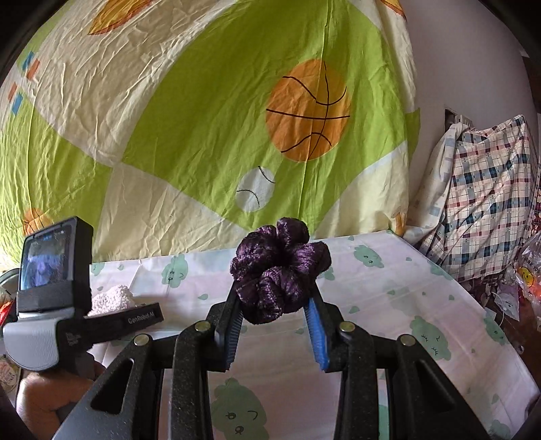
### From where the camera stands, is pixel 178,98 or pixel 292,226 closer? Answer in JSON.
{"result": "pixel 292,226"}

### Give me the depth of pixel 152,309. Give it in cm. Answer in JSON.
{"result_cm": 16.3}

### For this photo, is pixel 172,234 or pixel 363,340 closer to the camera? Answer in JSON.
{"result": "pixel 363,340"}

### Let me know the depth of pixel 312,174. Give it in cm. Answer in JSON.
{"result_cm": 31.5}

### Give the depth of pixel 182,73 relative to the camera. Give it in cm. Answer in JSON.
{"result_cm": 19.5}

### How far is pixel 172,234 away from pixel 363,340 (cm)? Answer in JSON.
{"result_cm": 33.3}

